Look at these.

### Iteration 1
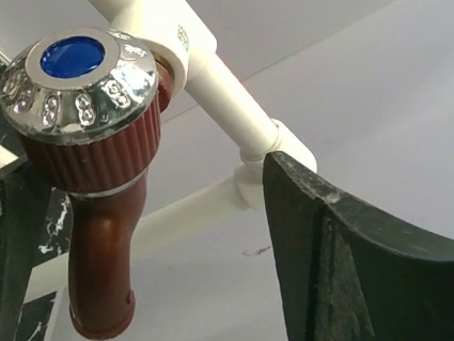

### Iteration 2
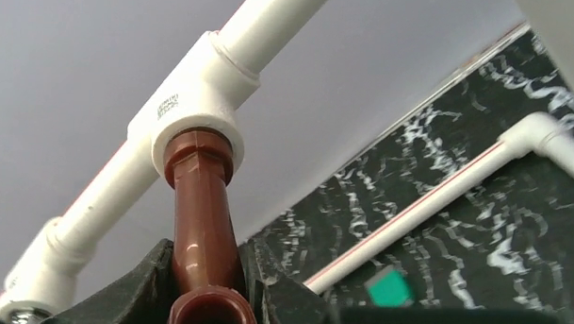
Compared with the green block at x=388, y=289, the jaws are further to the left in the image.
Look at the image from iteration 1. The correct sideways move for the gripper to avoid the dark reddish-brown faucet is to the right.
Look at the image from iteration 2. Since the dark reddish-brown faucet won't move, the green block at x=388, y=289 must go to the left in the image to meet it.
